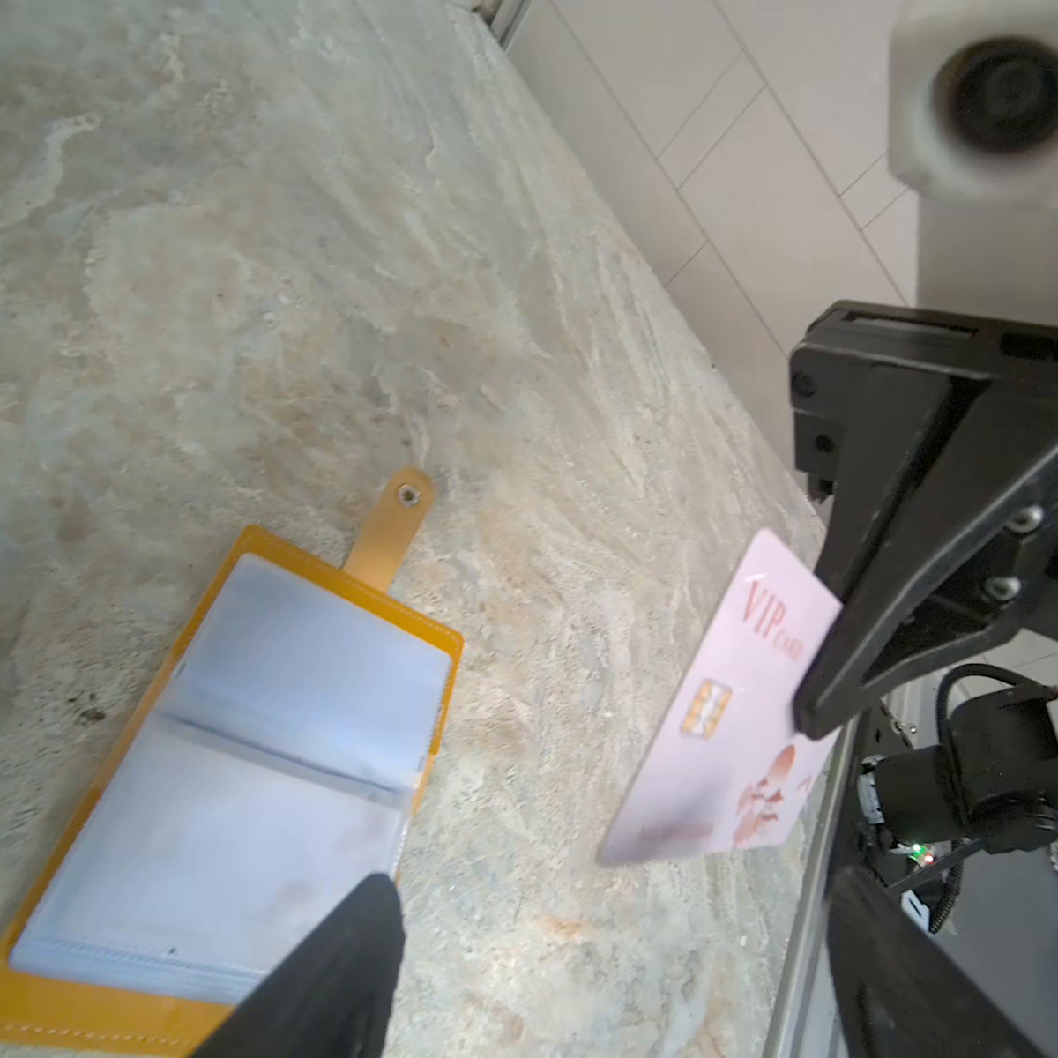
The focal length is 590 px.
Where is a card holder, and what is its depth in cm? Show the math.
Pixel: (226, 760)
Opposite edges: (130, 717), (392, 873)
Span in pixels = sqrt((392 - 130)**2 + (873 - 717)**2) = 305 px
Actual span ~ 10.2 cm
Distance from the camera = focal length * actual span / span in pixels = 590 * 10.2 / 305 = 19.7 cm
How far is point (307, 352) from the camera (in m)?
0.304
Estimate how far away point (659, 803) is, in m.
0.098
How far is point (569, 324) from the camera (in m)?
0.480
